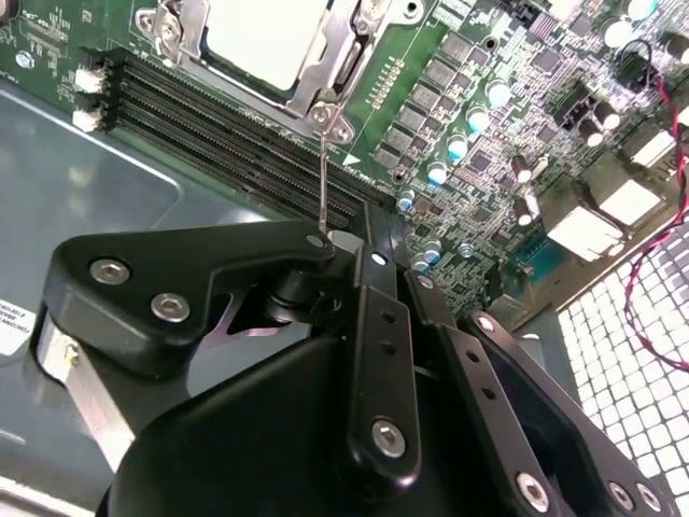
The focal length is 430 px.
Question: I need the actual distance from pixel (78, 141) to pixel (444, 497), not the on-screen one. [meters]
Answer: ~0.223 m

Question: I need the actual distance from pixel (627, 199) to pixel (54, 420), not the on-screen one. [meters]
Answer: ~0.206 m

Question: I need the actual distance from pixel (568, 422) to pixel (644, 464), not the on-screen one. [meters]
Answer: ~0.052 m

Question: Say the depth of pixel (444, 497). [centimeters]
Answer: ~6.7 cm

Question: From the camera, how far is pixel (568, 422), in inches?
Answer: ~3.7 in

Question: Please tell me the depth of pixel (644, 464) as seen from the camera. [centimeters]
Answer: ~12.2 cm

